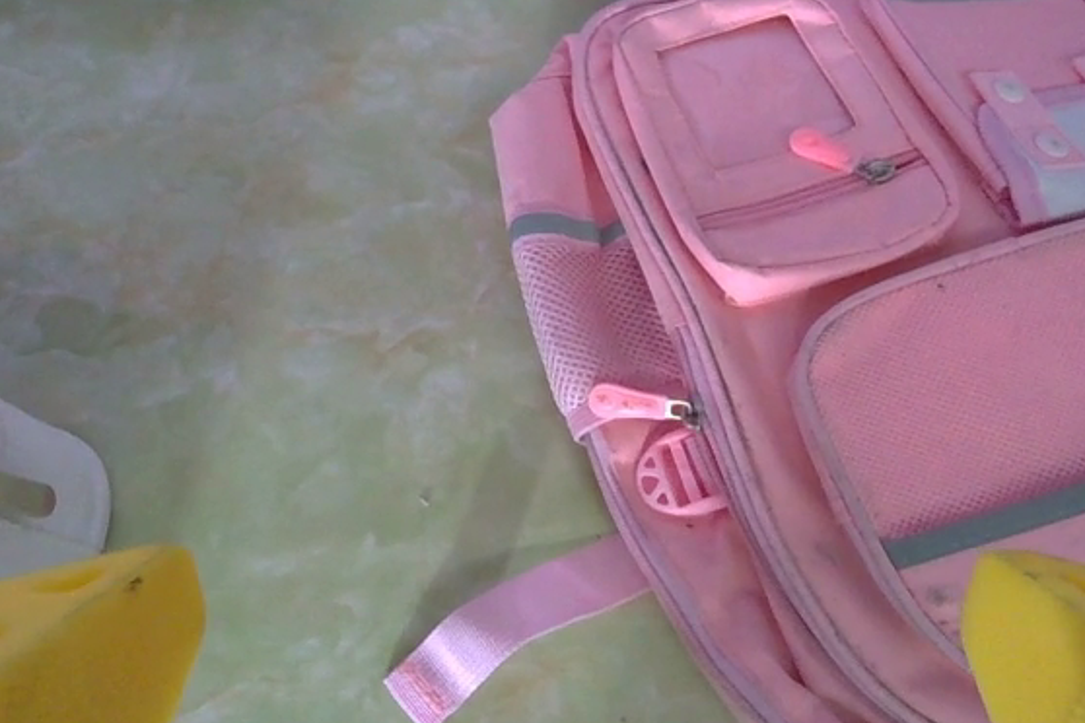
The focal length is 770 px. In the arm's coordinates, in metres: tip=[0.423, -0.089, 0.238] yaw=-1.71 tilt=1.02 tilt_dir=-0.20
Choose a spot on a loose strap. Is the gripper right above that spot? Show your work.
Loose strap: at (512, 622)
Going straight down, the gripper lands at: (518, 663)
Offset right in the image ≈ -0.004 m
Offset up in the image ≈ 0.012 m
Image right, in the arm's axes = (cos(yaw), sin(yaw)) = (cos(-1.71), sin(-1.71)) = (-0.139, -0.990)
Image up, in the arm's axes = (-sin(yaw), cos(yaw)) = (0.990, -0.139)
Move = offset right × image right + offset up × image up = -0.004 × (-0.139, -0.990) + 0.012 × (0.990, -0.139) = (0.012, 0.002) m
Goal = tip + move = (0.423, -0.089) + (0.012, 0.002) = (0.435, -0.087) m
Distance to move = √(0.012² + 0.002²) = 0.012 m
Lined up (within 0.02 m)? 0.012 < 0.02, so yes
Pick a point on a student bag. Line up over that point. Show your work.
Student bag: at (959, 379)
Going straight down, the gripper lands at: (518, 663)
Offset right in the image ≈ 0.150 m
Offset up in the image ≈ 0.089 m
Image right, in the arm's axes = (cos(yaw), sin(yaw)) = (cos(-1.71), sin(-1.71)) = (-0.139, -0.990)
Image up, in the arm's axes = (-sin(yaw), cos(yaw)) = (0.990, -0.139)
Move = offset right × image right + offset up × image up = 0.150 × (-0.139, -0.990) + 0.089 × (0.990, -0.139) = (0.067, -0.161) m
Goal = tip + move = (0.423, -0.089) + (0.067, -0.161) = (0.490, -0.250) m
Distance to move = √(0.067² + (-0.161)²) = 0.174 m
Lined up to begin with (within 0.02 m)? 0.174 ≥ 0.02, so no
